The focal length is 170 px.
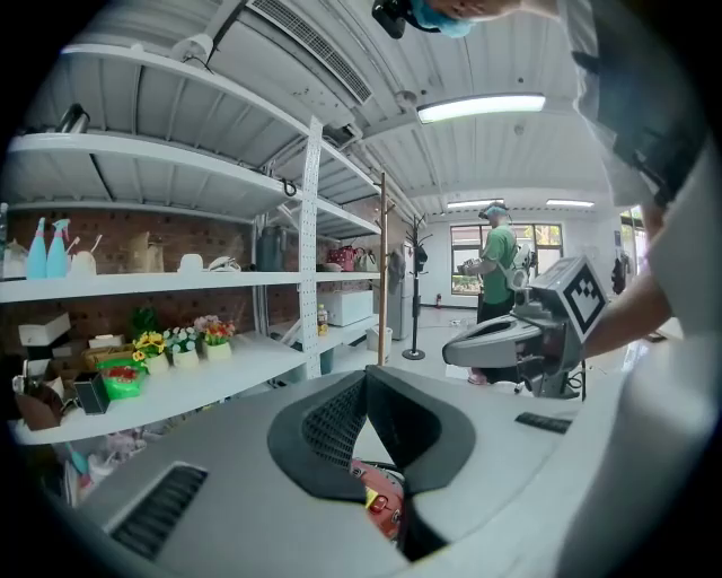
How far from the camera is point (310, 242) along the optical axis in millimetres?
865

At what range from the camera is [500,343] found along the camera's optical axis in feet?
0.441

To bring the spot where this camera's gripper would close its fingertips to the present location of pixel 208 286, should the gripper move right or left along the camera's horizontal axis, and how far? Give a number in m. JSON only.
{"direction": "left", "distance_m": 0.539}

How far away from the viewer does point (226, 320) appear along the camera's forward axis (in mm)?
1010

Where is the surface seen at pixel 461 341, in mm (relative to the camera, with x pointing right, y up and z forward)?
(105, -58, 165)

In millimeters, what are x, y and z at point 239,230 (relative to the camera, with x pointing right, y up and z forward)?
(-917, 415, 1054)

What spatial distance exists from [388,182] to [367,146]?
63.0 cm

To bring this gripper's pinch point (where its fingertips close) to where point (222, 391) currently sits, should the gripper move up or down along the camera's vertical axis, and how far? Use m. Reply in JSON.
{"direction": "down", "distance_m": 0.344}

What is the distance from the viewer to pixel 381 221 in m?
1.074

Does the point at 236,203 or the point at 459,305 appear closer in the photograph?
the point at 236,203

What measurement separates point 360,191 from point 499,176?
2973 millimetres

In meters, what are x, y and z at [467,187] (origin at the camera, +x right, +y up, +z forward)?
(2.040, 1.977, 2.805)

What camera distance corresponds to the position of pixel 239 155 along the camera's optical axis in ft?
2.760

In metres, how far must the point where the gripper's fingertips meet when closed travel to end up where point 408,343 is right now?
2.547

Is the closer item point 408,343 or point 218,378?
point 218,378

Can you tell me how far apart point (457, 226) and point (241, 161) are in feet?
18.137

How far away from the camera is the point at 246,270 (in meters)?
0.690

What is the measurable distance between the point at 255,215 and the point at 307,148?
0.547 metres

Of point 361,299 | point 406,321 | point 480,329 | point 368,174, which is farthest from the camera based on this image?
point 406,321

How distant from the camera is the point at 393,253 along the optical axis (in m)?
1.078

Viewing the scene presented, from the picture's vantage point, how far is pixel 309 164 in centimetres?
80.0

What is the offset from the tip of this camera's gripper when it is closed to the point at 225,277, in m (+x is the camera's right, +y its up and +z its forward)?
(-0.506, 0.090, 0.398)

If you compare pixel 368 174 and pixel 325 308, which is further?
pixel 368 174

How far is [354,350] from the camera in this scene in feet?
6.045

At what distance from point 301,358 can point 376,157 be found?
2911 millimetres

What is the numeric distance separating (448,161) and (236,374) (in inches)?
140.49

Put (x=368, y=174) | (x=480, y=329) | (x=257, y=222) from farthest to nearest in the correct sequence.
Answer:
(x=368, y=174) > (x=257, y=222) > (x=480, y=329)
